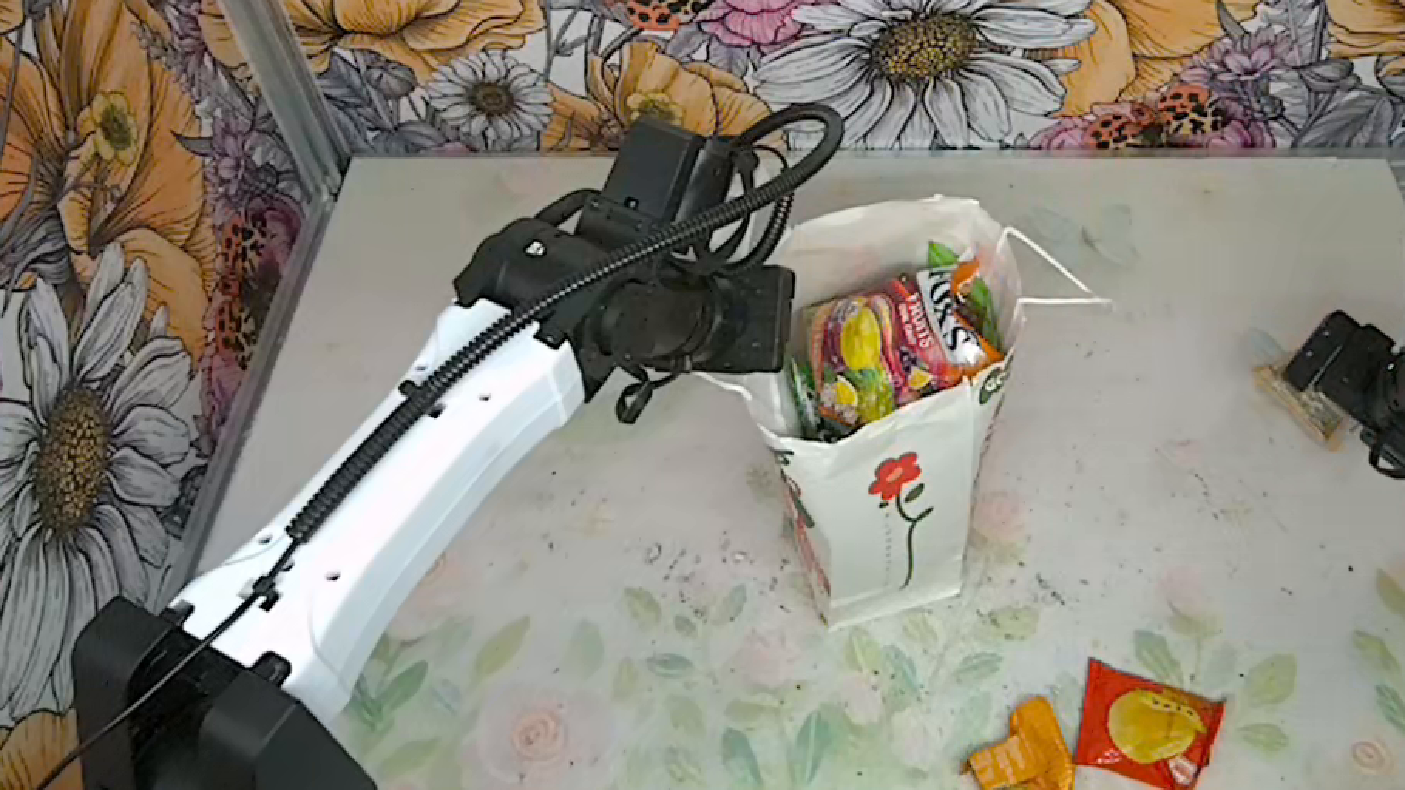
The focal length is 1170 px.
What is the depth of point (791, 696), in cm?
87.5
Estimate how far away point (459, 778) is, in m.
0.835
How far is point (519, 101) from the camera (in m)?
1.208
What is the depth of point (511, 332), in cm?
50.6
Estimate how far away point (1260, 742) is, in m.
0.857
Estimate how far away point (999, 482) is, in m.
1.012
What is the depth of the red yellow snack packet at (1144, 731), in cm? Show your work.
True size ~ 9.8 cm
Edge pixels: (1077, 710), (1212, 752)
Apparent size = sqrt((1212 - 1077)**2 + (752 - 710)**2) = 141 px
Distance from the camera = focal length * true size / apparent size = 1170 * 9.8 / 141 = 81.3 cm
